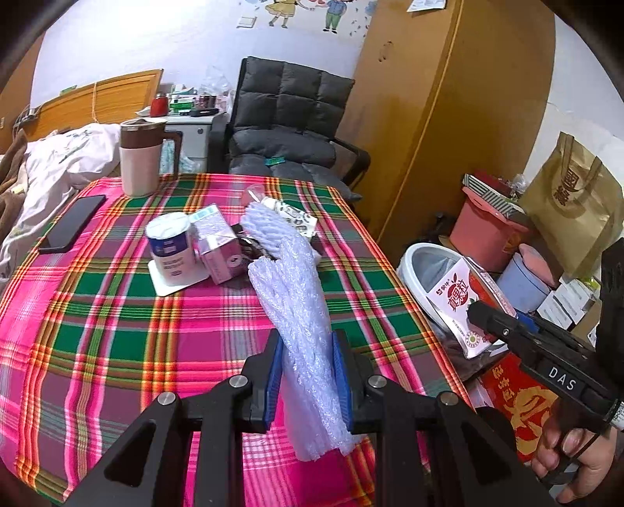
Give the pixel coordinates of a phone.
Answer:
(72, 230)

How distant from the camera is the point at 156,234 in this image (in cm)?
18.3

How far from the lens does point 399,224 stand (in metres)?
0.732

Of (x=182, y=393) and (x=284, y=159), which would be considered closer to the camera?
(x=182, y=393)

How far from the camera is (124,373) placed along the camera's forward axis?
13.8 cm

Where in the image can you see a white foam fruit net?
(300,312)

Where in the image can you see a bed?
(51, 168)

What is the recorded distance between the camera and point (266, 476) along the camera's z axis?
0.116m

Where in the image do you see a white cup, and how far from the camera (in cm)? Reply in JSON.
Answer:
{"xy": [170, 250], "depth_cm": 19.2}

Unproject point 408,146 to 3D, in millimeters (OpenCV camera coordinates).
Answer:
(282, -364, 576)

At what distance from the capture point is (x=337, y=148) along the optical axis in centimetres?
94.6

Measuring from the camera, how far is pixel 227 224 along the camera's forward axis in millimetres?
223

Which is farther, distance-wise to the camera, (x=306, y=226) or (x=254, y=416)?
(x=306, y=226)

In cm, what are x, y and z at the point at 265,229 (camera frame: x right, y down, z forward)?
(-5.0, -5.0, 26.7)

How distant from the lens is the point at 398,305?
28.2 centimetres

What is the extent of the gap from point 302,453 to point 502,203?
2.363ft

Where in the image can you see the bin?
(413, 257)

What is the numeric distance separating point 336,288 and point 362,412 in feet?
0.706

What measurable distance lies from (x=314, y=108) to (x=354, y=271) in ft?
2.482

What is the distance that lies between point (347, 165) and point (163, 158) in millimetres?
734

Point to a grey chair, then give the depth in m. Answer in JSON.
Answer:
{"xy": [289, 133], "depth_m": 0.810}

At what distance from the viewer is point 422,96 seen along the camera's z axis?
1.580 ft
